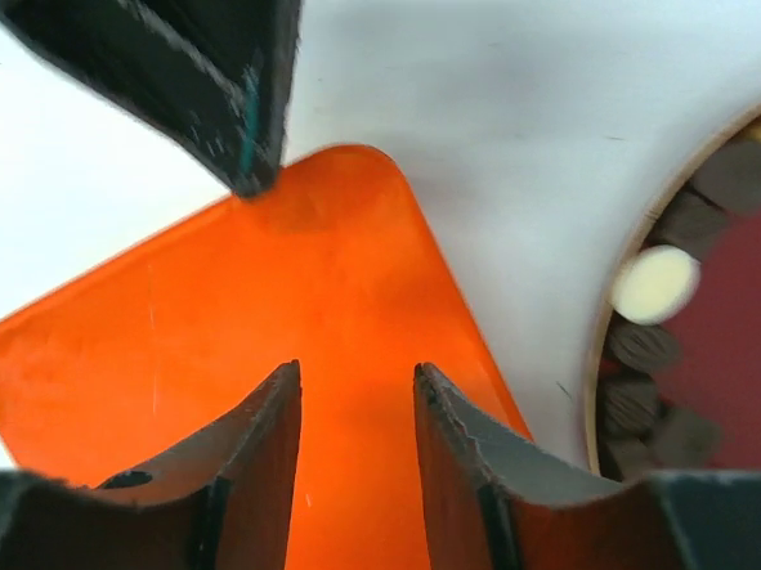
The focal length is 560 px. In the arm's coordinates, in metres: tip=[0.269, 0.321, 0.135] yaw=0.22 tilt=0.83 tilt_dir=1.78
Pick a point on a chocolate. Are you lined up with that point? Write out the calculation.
Chocolate: at (734, 179)
Spot straight below the gripper: (356, 347)
Error right in the image: about 0.164 m
Error up in the image: about 0.068 m
Image right, in the arm's axes = (cos(yaw), sin(yaw)) = (cos(0.22), sin(0.22)) = (0.976, 0.218)
Image up, in the arm's axes = (-sin(yaw), cos(yaw)) = (-0.218, 0.976)
Move = error right * image right + error up * image up = 0.164 * (0.976, 0.218) + 0.068 * (-0.218, 0.976) = (0.145, 0.102) m
New position = tip + move = (0.269, 0.321) + (0.145, 0.102) = (0.414, 0.423) m
Distance to move = sqrt(0.145^2 + 0.102^2) = 0.177 m
Lined up (within 0.02 m)? 0.177 >= 0.02, so no
